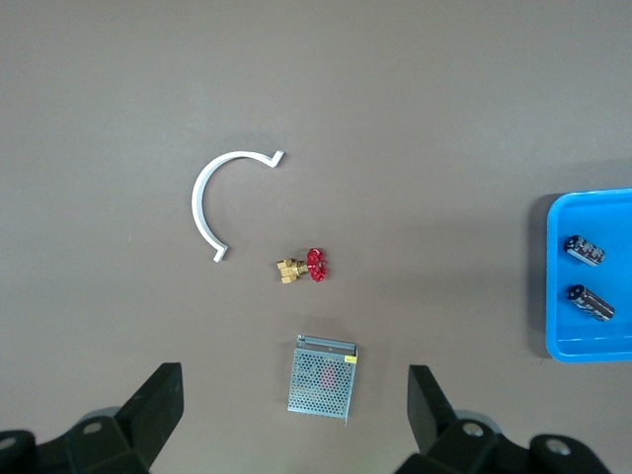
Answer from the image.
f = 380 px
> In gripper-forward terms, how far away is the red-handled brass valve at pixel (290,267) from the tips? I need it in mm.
433 mm forward.
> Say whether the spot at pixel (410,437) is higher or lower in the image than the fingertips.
In the image, the spot at pixel (410,437) appears lower than the fingertips.
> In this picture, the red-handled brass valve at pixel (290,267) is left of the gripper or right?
Going by the photo, left.
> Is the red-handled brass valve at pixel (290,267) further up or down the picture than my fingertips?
In the picture, the red-handled brass valve at pixel (290,267) appears further up.
